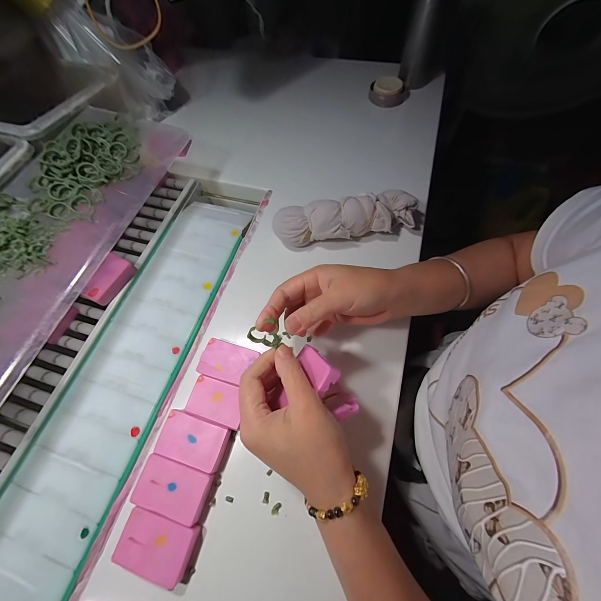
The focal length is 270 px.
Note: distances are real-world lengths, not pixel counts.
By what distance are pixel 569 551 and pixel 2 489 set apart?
49.0 cm

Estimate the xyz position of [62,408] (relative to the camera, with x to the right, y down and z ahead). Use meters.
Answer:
(-0.282, 0.128, 0.315)

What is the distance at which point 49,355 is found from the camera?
35.4 centimetres

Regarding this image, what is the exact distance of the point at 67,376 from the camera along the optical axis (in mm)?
338

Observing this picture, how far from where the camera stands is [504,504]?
0.16 m

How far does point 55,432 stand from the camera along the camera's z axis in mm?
304

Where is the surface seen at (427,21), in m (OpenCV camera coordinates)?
(0.248, -0.545, 0.522)

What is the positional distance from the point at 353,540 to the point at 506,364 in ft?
0.54

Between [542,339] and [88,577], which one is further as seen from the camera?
[88,577]

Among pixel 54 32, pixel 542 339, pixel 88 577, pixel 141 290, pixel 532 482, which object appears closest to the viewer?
pixel 532 482

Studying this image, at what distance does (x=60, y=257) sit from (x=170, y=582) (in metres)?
0.42

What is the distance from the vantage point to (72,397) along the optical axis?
0.32 meters

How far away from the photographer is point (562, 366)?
0.535 feet

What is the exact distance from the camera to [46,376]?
0.34 meters

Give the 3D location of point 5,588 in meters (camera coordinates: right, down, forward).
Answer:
(-0.275, 0.270, 0.249)

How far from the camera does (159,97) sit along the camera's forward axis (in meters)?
0.53

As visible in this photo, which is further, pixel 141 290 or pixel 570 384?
pixel 141 290

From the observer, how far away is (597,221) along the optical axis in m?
0.22

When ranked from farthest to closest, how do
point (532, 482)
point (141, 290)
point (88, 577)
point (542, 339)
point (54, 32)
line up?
point (54, 32) > point (141, 290) > point (88, 577) > point (542, 339) > point (532, 482)

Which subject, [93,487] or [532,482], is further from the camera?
[93,487]

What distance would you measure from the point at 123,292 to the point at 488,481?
1.476ft

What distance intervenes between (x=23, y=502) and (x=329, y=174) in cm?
102.4

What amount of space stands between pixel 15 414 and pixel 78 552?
0.18 m
